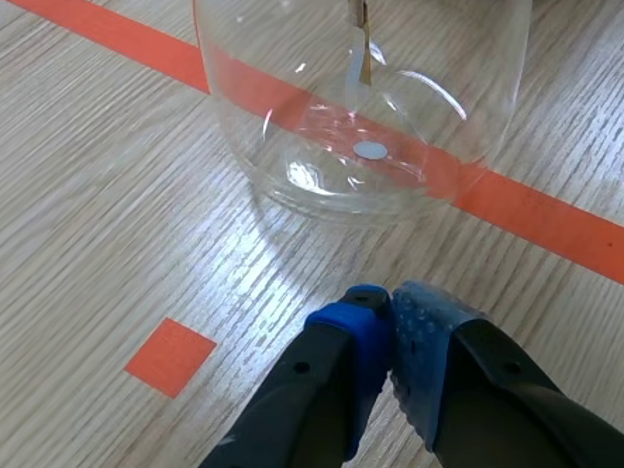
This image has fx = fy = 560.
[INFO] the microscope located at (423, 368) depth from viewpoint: Not found
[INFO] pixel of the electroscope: (365, 79)
